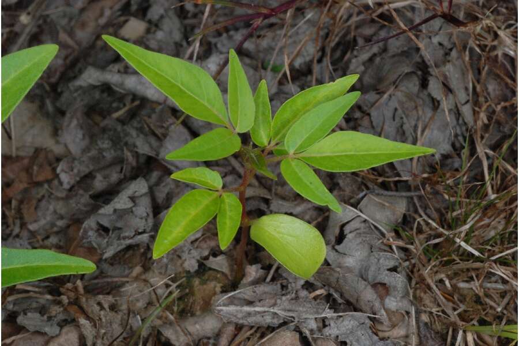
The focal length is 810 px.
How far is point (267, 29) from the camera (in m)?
0.450
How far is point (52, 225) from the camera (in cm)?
41.0
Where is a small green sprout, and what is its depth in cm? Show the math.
Position in the image: (273, 146)
Edges: (102, 37), (340, 208)
Span in pixels = sqrt((340 - 102)^2 + (208 - 37)^2) = 293 px
Actual span: about 11.2 cm
Distance = focal length * actual span / span in pixels = 810 * 11.2 / 293 = 31.0 cm
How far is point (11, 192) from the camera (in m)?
0.422
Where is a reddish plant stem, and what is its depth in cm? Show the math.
Position in the image: (243, 226)
Edges: (237, 284), (247, 168)
Span in pixels = sqrt((247 - 237)^2 + (284 - 168)^2) = 116 px
Actual span: about 5.2 cm
Distance = focal length * actual span / span in pixels = 810 * 5.2 / 116 = 36.3 cm
